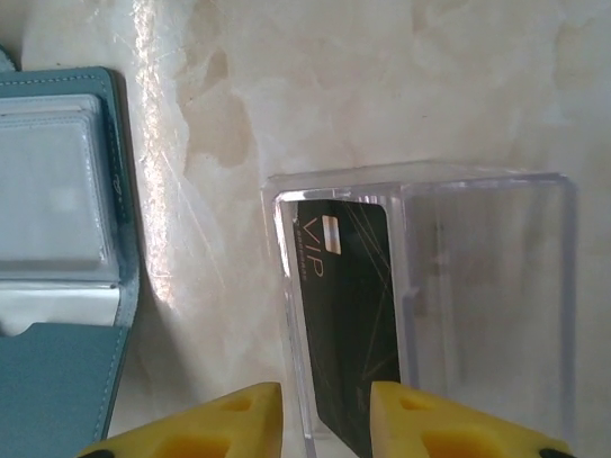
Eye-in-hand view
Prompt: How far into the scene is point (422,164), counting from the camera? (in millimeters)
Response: Depth: 148 millimeters.

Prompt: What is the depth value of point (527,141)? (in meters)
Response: 0.140 meters from the camera.

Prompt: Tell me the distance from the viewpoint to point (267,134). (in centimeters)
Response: About 15.8 centimeters.

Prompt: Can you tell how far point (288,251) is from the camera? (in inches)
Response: That's 6.3 inches.

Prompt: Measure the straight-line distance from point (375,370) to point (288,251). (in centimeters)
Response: Roughly 5.5 centimeters.

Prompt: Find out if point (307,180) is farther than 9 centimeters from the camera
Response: yes

